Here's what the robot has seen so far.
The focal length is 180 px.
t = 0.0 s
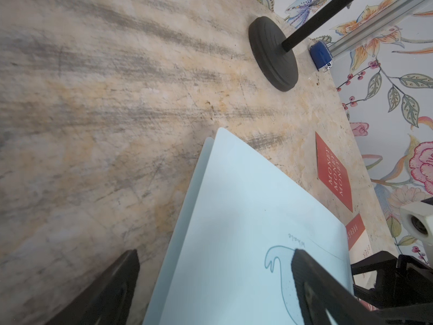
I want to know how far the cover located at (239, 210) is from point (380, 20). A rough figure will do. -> Between the cover located at (239, 210) and point (380, 20), the distance is 27 inches.
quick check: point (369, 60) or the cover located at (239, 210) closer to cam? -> In this photo, of point (369, 60) and the cover located at (239, 210), the one closer to the camera is the cover located at (239, 210).
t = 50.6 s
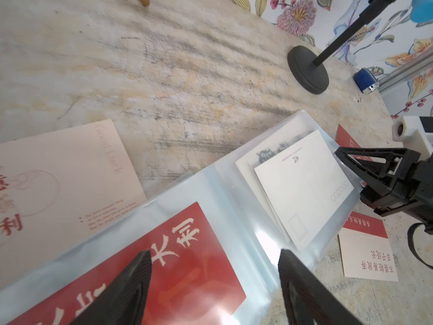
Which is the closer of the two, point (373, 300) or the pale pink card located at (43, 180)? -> Between the pale pink card located at (43, 180) and point (373, 300), the nearer to the camera turns out to be the pale pink card located at (43, 180).
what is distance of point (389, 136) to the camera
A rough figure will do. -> Point (389, 136) lies at roughly 20 inches from the camera.
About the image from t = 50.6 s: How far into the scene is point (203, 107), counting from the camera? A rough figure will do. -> The distance between the lens and point (203, 107) is 9 inches.
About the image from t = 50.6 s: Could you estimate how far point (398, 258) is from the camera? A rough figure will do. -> Point (398, 258) sits 13 inches from the camera.
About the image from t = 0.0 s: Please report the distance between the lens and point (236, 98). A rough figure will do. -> Judging by eye, point (236, 98) is 8 inches from the camera.
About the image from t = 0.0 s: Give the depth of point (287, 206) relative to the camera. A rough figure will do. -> In camera coordinates, point (287, 206) has a depth of 7 inches.
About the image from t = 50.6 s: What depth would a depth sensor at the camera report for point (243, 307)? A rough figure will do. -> Point (243, 307) has a depth from the camera of 6 inches.
